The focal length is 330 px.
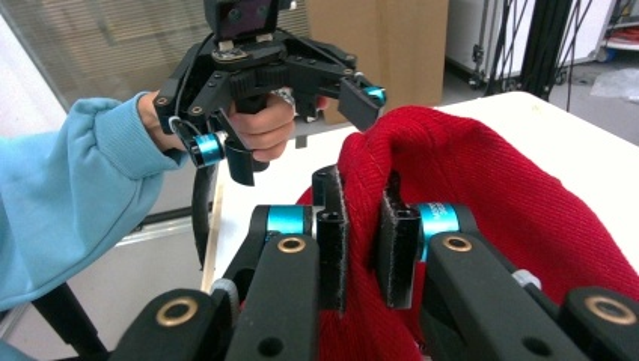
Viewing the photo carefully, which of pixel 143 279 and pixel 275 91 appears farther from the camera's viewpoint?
pixel 143 279

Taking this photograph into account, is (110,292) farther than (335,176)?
Yes

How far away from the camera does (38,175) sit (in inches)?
11.24

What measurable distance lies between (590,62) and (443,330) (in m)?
2.965

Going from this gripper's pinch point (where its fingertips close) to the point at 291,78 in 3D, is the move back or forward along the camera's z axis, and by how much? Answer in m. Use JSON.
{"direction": "forward", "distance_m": 0.111}

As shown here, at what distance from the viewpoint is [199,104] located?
0.587ft

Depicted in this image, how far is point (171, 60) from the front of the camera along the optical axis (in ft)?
7.815

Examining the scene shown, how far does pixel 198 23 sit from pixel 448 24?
1.745 m

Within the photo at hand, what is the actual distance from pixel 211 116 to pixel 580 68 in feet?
9.227

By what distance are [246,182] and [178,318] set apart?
0.113 m

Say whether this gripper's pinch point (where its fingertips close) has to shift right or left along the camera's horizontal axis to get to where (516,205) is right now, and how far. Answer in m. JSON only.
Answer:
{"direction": "right", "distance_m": 0.048}

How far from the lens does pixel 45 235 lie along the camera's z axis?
291 mm

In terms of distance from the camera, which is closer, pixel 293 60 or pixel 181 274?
pixel 293 60

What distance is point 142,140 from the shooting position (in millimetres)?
277

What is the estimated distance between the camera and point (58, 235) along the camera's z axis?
294 mm

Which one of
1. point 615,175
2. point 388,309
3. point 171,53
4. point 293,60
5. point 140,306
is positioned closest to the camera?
point 388,309

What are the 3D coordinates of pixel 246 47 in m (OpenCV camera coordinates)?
(-0.049, -0.089, 0.219)

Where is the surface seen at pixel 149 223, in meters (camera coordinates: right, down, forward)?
(-0.804, 0.207, 1.550)

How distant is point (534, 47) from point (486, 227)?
1444 millimetres

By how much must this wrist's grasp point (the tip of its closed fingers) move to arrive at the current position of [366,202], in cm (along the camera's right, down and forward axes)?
(0.4, -0.1, -2.6)

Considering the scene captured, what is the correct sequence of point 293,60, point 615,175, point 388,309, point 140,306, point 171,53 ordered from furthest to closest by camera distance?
point 171,53
point 140,306
point 615,175
point 293,60
point 388,309

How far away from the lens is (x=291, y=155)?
0.538 metres

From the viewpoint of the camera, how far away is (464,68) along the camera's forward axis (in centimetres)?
220.8

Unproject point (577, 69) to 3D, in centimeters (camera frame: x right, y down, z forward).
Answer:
(173.0, -73.7, 217.3)

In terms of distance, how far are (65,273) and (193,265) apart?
108.9 cm

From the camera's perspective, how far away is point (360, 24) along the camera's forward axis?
1.722 m

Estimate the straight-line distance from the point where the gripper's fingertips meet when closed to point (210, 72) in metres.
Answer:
0.154
